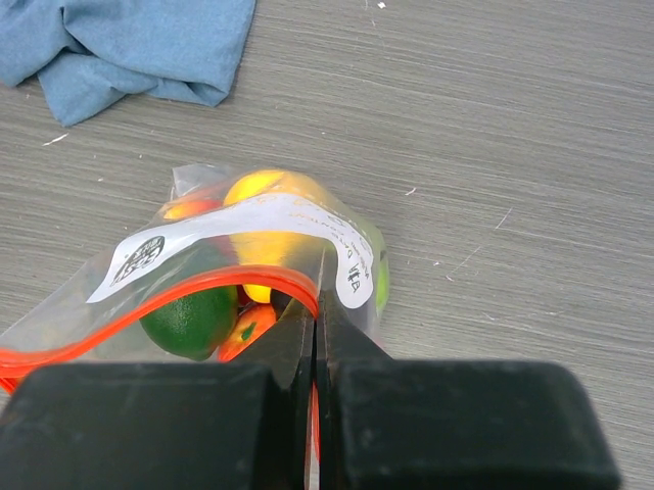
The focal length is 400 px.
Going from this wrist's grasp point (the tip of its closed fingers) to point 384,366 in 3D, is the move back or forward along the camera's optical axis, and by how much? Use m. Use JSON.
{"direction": "back", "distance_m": 0.115}

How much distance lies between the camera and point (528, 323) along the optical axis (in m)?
0.360

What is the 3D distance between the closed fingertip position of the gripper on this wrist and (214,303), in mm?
104

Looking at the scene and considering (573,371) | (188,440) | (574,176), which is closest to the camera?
(188,440)

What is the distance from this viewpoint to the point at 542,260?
37.2 centimetres

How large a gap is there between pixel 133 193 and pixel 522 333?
377mm

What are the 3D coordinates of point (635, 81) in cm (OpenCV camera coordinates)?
(32.8, -17.6, 41.5)

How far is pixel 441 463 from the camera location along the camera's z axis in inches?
1.16

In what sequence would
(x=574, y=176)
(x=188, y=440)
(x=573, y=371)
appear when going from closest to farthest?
(x=188, y=440)
(x=573, y=371)
(x=574, y=176)

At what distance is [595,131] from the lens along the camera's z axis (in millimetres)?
402

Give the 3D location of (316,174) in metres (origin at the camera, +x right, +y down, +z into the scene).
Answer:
(-0.005, -0.072, 0.381)

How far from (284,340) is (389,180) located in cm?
31.0

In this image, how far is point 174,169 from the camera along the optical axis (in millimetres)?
368

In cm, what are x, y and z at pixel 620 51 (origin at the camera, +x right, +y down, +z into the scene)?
(31.8, -21.1, 42.2)

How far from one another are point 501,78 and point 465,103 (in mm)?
50

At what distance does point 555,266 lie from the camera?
37.1 centimetres

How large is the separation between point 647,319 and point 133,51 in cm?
53.3

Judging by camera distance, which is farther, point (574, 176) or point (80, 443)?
point (574, 176)

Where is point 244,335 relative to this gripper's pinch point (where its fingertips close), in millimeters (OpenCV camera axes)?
(-47, 37, 106)

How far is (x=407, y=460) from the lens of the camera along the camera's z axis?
0.030 meters

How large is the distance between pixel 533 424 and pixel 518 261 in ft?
1.242

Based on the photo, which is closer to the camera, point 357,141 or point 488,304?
point 488,304

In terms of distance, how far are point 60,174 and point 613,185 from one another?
53.1 cm

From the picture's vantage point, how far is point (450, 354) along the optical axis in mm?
352

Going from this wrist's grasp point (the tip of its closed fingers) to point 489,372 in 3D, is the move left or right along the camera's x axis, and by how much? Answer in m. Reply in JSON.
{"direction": "right", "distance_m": 0.016}

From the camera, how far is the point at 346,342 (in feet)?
0.304
